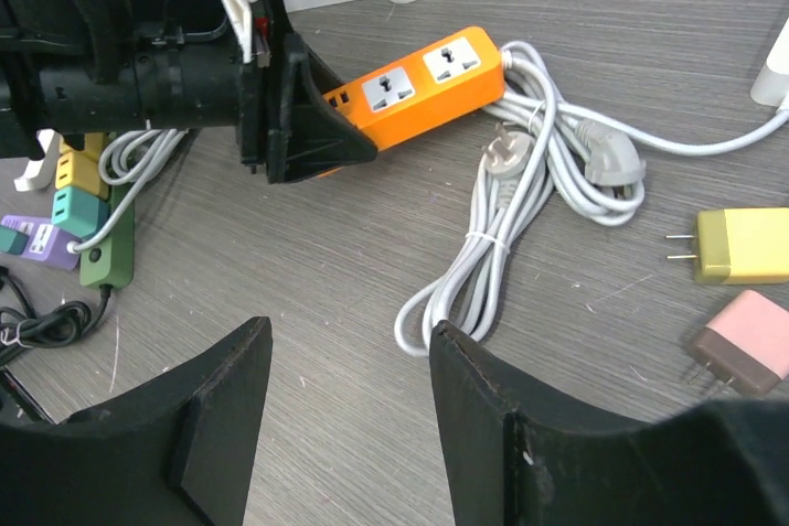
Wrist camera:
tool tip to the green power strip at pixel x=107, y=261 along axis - 23.8 centimeters
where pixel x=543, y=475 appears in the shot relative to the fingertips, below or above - Below
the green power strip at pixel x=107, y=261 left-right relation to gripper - Left
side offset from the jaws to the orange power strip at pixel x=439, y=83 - Right: 6.2 centimeters
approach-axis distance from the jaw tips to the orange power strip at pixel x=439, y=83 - 23.5 centimeters
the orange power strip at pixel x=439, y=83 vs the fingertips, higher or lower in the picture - Higher
